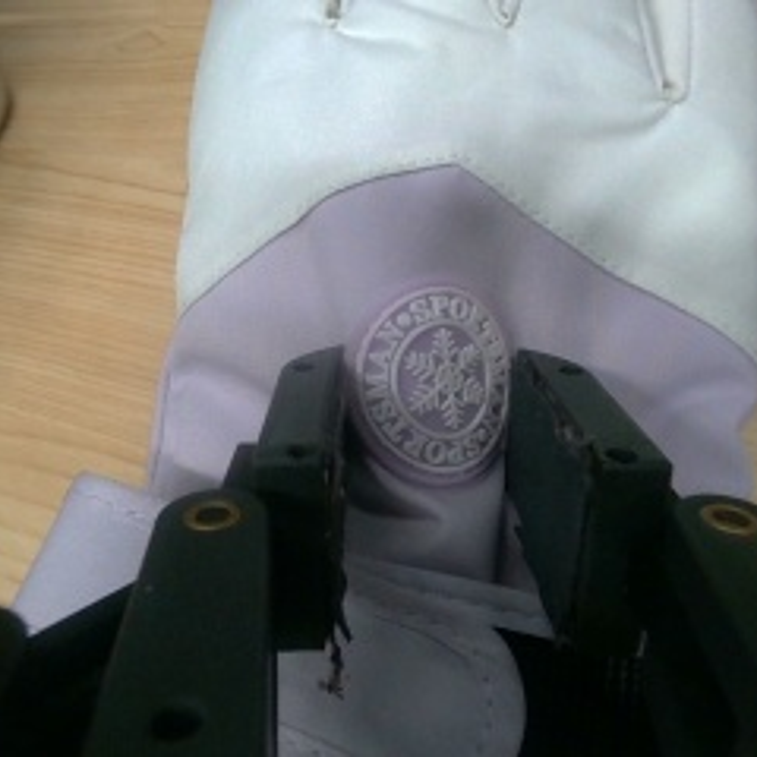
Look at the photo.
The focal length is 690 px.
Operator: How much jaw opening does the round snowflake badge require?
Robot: 0.9 inches
